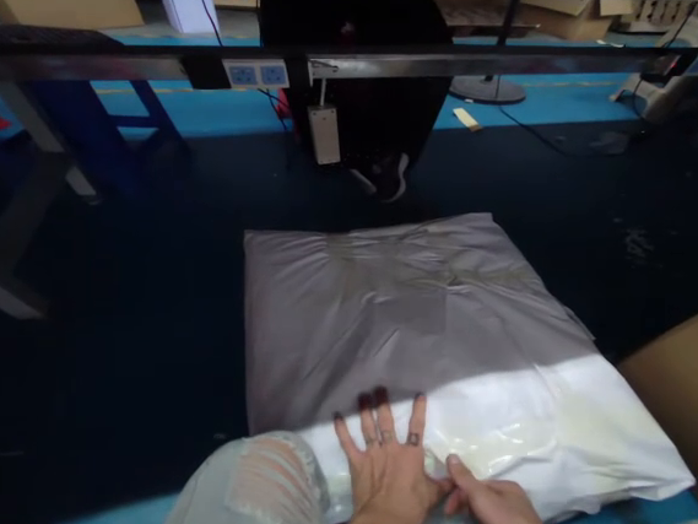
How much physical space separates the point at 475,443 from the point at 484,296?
0.867 feet

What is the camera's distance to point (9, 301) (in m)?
0.72

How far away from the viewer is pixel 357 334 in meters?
0.56

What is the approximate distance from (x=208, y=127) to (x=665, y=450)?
140.2 centimetres

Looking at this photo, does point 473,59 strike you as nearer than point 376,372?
No

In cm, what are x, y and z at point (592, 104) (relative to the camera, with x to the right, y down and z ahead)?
(112.7, -95.7, 158.6)

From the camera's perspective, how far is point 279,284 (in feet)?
2.13

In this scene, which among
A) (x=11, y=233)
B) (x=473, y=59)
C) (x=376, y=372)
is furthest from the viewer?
(x=11, y=233)

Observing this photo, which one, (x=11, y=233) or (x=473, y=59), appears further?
(x=11, y=233)

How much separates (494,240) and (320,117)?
46.6cm

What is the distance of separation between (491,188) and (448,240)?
0.81m

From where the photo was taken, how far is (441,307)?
1.869 ft

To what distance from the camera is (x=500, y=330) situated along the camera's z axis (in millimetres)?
552

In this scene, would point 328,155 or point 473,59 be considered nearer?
point 473,59

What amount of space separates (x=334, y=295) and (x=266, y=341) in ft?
0.42

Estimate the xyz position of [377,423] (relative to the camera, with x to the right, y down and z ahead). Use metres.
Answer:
(0.037, 0.249, 0.482)

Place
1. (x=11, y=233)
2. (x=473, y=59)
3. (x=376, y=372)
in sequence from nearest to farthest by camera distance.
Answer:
1. (x=376, y=372)
2. (x=473, y=59)
3. (x=11, y=233)

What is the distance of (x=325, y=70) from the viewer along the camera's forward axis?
576 millimetres

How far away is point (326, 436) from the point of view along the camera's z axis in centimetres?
49.2

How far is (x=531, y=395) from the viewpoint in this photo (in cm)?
48.5

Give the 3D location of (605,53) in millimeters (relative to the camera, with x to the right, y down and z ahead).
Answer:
(501, -538, 653)

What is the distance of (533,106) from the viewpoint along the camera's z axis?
1.54m

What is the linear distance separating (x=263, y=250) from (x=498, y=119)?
128.6 centimetres
